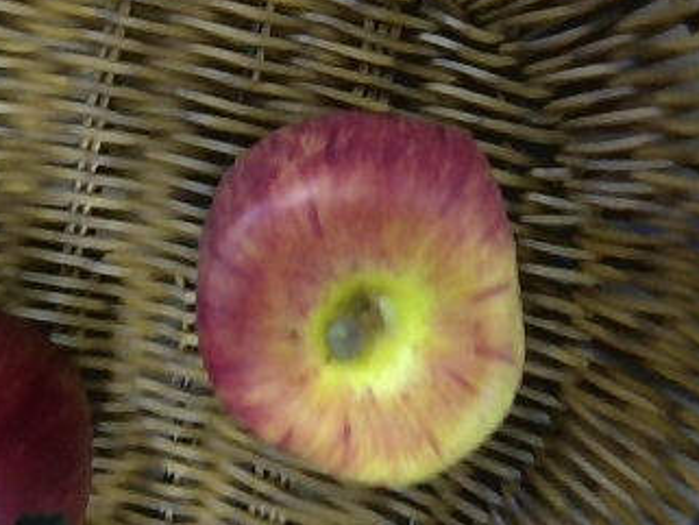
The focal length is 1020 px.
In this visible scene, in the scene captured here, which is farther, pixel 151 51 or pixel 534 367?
pixel 534 367

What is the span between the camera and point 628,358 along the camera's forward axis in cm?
25.6

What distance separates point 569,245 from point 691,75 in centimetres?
5.5

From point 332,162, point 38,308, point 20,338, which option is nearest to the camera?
point 332,162

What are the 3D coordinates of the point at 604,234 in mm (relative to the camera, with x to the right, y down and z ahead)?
(61, -7, 249)

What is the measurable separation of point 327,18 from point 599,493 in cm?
13.5

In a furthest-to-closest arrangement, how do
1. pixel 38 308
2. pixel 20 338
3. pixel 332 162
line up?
1. pixel 38 308
2. pixel 20 338
3. pixel 332 162

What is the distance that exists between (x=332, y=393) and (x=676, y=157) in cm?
9.5

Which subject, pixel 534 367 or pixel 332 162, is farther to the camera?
pixel 534 367

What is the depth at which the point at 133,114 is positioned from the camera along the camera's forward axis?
9.67 inches

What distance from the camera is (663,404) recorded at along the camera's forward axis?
250 millimetres

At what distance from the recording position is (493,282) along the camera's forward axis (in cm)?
19.4

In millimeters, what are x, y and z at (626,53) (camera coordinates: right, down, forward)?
(61, -46, 226)

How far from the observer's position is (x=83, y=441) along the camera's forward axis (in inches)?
9.43

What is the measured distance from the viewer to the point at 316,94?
24.4 cm

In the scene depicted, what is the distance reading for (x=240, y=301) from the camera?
19.6 cm

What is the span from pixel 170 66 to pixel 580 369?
0.416ft

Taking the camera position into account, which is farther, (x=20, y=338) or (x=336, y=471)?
(x=20, y=338)

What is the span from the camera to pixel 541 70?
24.0 cm

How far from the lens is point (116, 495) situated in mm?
276

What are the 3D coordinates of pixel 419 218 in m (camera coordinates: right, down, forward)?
(0.013, -0.008, 0.192)

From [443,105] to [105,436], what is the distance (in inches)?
4.89

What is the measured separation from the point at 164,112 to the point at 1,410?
0.081 meters
